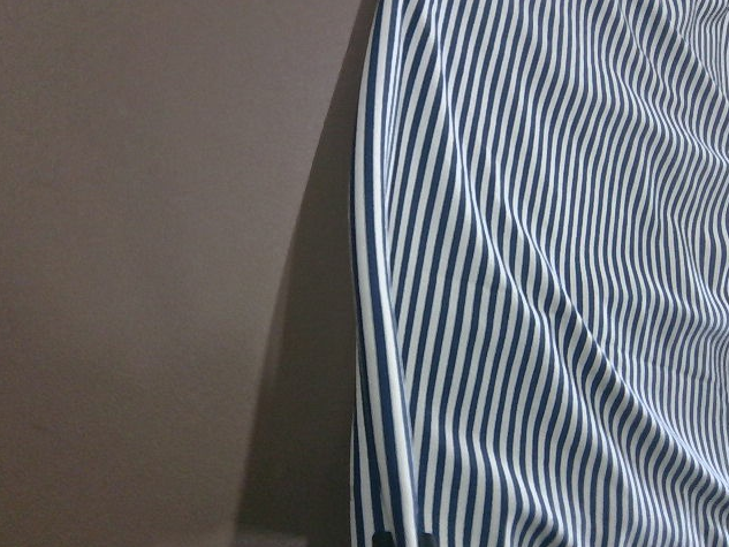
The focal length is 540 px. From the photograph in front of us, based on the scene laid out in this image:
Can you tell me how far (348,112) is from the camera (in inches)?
7.92

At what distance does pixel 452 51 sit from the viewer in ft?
0.751

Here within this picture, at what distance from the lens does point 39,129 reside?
5.95 inches

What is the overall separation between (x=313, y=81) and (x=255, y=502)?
0.476 feet

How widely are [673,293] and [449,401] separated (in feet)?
0.488

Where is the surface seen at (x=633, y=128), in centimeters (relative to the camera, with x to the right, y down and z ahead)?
(13.9, -7.5, 27.5)

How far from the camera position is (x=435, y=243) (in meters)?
0.205

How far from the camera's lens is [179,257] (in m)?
0.164

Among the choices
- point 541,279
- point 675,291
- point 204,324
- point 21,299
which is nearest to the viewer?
point 21,299

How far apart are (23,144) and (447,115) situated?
0.480 ft

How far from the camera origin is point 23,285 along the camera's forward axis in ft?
0.470

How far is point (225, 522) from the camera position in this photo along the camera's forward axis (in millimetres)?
158

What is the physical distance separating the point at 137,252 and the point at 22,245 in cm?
2.9

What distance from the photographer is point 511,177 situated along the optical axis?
0.770 feet

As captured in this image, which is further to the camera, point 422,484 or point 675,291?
point 675,291

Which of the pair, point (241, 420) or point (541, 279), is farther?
point (541, 279)

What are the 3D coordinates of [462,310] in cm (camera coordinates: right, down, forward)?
(3.8, 1.4, 20.6)

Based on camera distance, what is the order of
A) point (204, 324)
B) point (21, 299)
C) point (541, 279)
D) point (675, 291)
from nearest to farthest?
point (21, 299) → point (204, 324) → point (541, 279) → point (675, 291)

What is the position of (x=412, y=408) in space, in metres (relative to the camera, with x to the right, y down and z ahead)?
(0.017, 0.049, 0.193)

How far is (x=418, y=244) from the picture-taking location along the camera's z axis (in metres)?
0.203

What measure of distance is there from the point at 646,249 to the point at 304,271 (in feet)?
0.613

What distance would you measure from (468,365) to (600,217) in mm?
112

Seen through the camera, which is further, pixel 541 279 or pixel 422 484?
pixel 541 279
